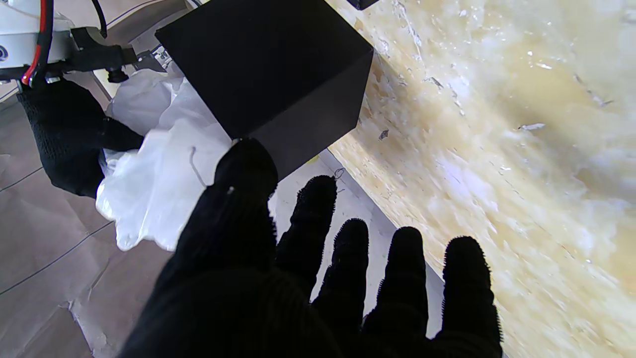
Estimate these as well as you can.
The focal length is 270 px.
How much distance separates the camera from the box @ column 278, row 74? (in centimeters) It's 23.5 cm away.
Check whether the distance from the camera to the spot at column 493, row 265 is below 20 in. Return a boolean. true
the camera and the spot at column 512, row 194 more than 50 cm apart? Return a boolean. false
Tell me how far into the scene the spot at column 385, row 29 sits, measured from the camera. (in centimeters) Roughly 21.3 cm.
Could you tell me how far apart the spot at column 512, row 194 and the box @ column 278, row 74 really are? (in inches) Roughly 8.4 in.
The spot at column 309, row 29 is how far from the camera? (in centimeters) About 24.9 cm.
